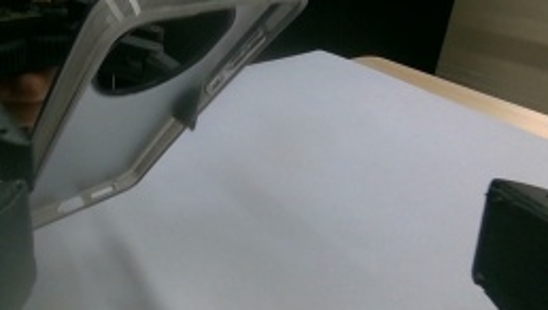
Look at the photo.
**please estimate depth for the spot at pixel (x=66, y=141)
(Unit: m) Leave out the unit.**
0.16

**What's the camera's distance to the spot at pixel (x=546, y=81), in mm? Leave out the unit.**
1529

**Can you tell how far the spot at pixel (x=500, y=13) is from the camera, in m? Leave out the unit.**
1.58

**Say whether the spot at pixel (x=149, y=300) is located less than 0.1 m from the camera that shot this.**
No.

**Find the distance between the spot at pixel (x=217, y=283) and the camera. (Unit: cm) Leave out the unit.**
27

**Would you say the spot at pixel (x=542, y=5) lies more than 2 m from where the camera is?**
No.

